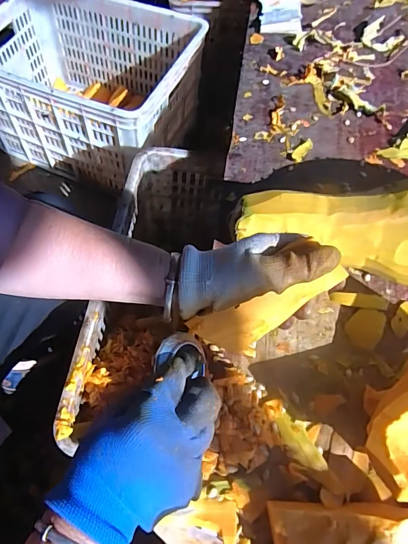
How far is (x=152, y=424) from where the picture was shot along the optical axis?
0.241 meters

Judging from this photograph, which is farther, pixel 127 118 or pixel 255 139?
pixel 127 118

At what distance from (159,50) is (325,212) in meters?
0.803

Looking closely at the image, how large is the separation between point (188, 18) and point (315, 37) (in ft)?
1.147

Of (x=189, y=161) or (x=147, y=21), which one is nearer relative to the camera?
(x=189, y=161)

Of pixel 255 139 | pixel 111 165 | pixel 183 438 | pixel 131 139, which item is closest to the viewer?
pixel 183 438

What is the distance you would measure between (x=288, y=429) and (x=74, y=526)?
0.771 feet

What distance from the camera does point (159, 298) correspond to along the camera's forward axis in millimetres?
314

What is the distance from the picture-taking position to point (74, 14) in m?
0.992

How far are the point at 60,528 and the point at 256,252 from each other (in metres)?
0.236

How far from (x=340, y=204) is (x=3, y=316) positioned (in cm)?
37.5

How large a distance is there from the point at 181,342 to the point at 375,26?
75.2 cm

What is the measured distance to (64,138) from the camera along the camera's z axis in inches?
33.82

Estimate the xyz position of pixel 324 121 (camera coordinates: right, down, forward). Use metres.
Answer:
(0.174, -0.232, 0.627)

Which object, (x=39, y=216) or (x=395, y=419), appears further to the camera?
(x=395, y=419)

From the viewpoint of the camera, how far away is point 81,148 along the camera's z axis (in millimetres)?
863

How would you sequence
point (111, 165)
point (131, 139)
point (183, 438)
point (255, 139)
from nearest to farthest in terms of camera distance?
point (183, 438)
point (255, 139)
point (131, 139)
point (111, 165)

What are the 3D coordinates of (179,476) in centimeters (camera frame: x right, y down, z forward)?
(-2.0, 13.8, 24.7)

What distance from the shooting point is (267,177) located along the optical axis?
567 millimetres

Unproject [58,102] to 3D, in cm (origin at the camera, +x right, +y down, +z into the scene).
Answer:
(-31.9, -36.2, 75.9)

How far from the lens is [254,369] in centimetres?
42.6

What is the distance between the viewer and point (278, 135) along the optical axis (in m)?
0.606

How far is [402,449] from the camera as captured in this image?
344 mm
